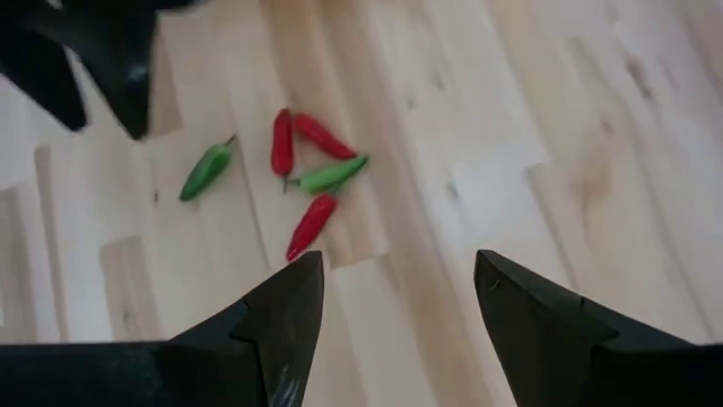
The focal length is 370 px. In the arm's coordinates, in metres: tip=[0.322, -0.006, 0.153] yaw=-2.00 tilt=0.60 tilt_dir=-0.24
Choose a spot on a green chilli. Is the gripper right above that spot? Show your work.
Green chilli: at (211, 164)
Where the gripper would land: (411, 280)
Error right in the picture ≈ -0.150 m
Error up in the picture ≈ 0.088 m
Picture right, in the arm's axes = (cos(yaw), sin(yaw)) = (cos(-2.00), sin(-2.00)) = (-0.416, -0.909)
Picture up, in the arm's axes = (-sin(yaw), cos(yaw)) = (0.909, -0.416)
Move = error right × picture right + error up × picture up = -0.150 × (-0.416, -0.909) + 0.088 × (0.909, -0.416) = (0.142, 0.100) m
Target = tip + move = (0.322, -0.006) + (0.142, 0.100) = (0.464, 0.094) m
Length of the move = √(0.142² + 0.100²) = 0.174 m
Lined up (within 0.02 m)? 0.174 ≥ 0.02, so no
